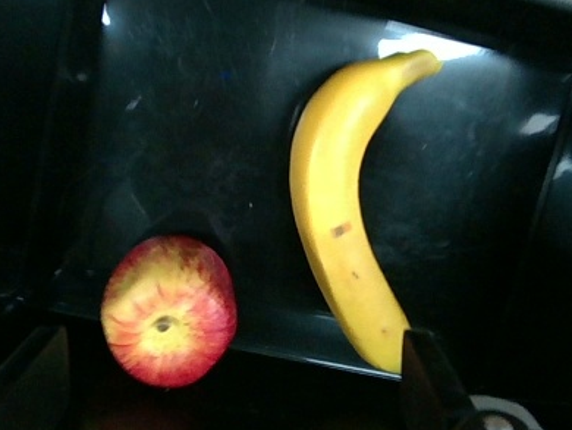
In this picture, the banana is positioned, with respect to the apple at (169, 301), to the right.
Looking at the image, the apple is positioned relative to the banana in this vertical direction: down.
